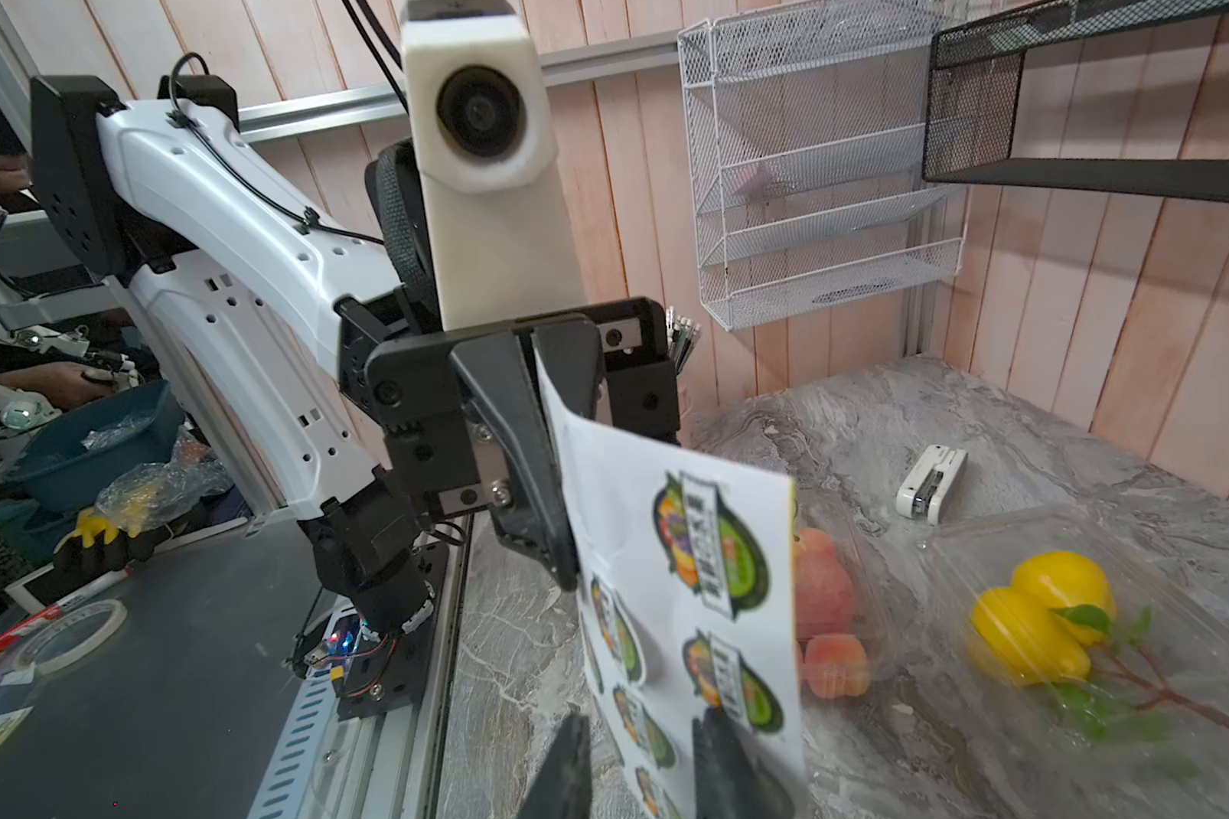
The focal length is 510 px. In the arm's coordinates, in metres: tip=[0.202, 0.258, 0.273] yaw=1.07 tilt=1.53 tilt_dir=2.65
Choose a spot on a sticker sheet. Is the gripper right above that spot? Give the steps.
Sticker sheet: pixel (679, 520)
Going straight down, the gripper lands: below the image
Offset right in the image ≈ 0.011 m
Offset up in the image ≈ 0.006 m
Image right, in the arm's axes = (cos(yaw), sin(yaw)) = (cos(1.07), sin(1.07)) = (0.480, 0.877)
Image up, in the arm's axes = (-sin(yaw), cos(yaw)) = (-0.877, 0.480)
Move = offset right × image right + offset up × image up = 0.011 × (0.480, 0.877) + 0.006 × (-0.877, 0.480) = (0.000, 0.013) m
Target = tip + move = (0.202, 0.258) + (0.000, 0.013) = (0.202, 0.271) m
Length of the move = √(0.000² + 0.013²) = 0.013 m
Lined up (within 0.02 m)? 0.013 < 0.02, so yes
